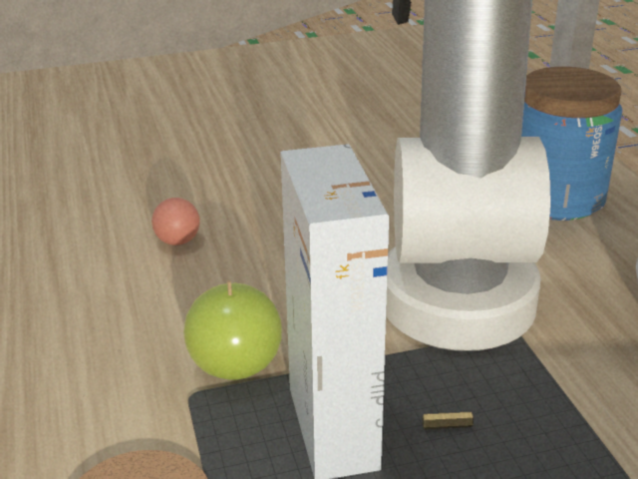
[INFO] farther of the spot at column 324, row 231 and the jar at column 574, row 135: the jar at column 574, row 135
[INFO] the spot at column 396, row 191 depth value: 65 centimetres
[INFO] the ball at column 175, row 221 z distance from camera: 74 centimetres
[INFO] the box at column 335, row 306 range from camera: 47 centimetres
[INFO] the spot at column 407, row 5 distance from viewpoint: 82 centimetres
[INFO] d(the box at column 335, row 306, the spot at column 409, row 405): 15 centimetres
